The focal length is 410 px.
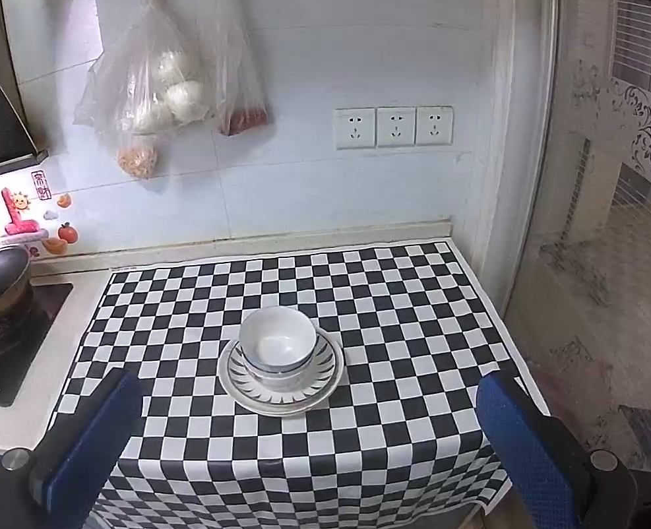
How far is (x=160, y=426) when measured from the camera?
1.623 feet

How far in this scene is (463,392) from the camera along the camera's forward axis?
20.95 inches

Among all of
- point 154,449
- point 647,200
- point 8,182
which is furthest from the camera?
point 8,182

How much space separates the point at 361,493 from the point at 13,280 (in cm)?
77.7

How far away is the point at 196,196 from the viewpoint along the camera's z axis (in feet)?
2.53

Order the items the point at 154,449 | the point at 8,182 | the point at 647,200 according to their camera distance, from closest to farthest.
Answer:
the point at 647,200 < the point at 154,449 < the point at 8,182

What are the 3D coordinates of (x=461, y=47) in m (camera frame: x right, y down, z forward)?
(0.248, -0.387, 0.629)

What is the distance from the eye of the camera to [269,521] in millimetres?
546

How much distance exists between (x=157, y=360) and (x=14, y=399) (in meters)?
0.28

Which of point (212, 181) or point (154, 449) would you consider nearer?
point (154, 449)

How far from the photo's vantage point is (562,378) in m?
0.58

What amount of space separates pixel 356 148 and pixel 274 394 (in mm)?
468

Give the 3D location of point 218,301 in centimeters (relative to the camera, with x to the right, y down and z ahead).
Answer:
(-19.5, 6.8, 72.8)

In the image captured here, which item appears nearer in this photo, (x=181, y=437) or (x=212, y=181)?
(x=181, y=437)

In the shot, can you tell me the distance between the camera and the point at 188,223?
0.81 metres

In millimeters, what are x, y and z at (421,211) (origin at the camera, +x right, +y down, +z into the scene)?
(203, -112, 846)

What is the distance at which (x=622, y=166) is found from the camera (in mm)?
397

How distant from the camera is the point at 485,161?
0.72 meters

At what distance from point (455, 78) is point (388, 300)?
42.5 centimetres

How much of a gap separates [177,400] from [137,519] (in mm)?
257

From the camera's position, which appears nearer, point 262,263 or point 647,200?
point 647,200

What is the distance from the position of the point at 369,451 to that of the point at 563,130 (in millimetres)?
530

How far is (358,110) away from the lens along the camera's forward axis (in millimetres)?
693
